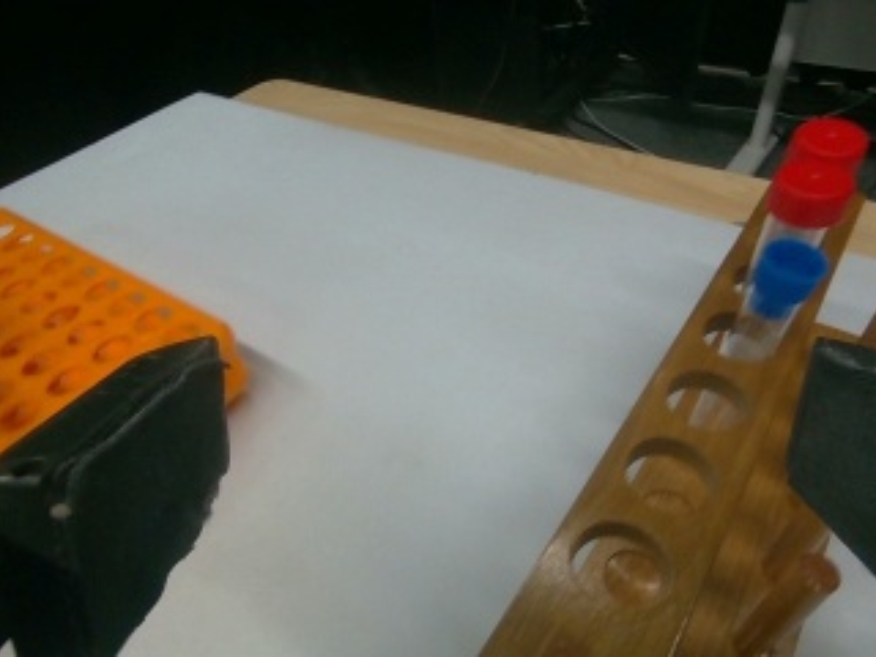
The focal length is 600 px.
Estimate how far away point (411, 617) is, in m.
0.219
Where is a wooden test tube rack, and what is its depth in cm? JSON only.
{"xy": [685, 568], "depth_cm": 13.8}
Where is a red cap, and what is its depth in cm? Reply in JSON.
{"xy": [811, 190], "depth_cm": 16.7}
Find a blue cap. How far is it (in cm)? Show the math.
Location: (789, 266)
Edge pixels: (767, 315), (804, 242)
Size in pixels = √((804 - 767)² + (315 - 242)²) = 82 px
Physical size ≈ 2.2 cm
Depth = focal length × physical size / size in pixels = 600 × 2.2 / 82 = 16.1 cm
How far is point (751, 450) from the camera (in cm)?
16.0
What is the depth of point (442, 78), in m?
1.595
